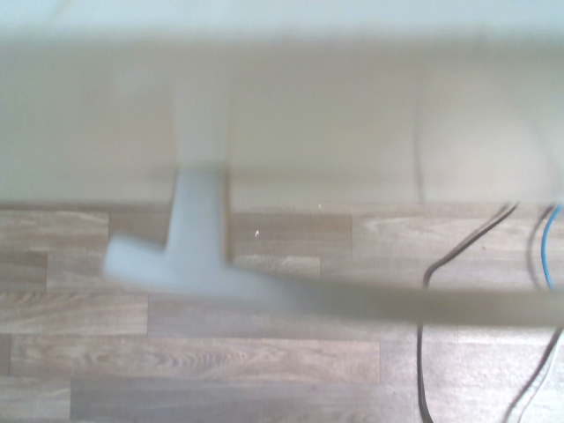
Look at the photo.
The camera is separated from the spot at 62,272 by 87.1 cm.
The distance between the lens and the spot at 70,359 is 86.5 cm.
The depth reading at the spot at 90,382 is 86.2 cm.
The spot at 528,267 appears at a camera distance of 85.4 cm.
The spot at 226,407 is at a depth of 85.4 cm.
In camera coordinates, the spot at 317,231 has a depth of 86.4 cm.
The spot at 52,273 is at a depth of 87.2 cm.
